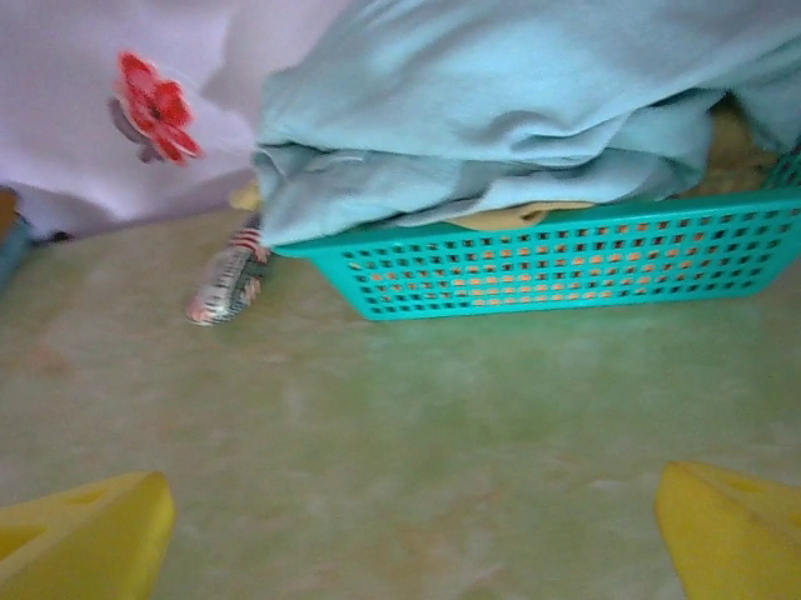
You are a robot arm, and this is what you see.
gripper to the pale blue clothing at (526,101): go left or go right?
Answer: right
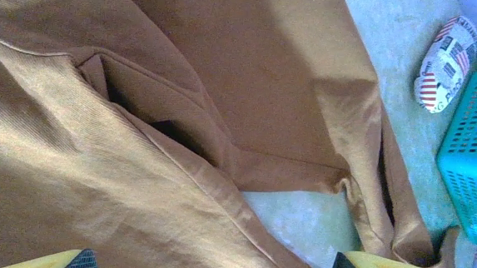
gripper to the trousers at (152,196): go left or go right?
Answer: left
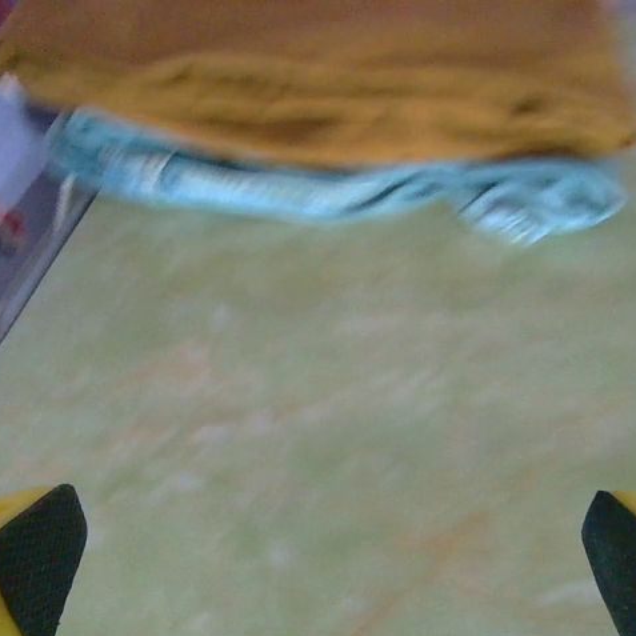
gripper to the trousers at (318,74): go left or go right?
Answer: left
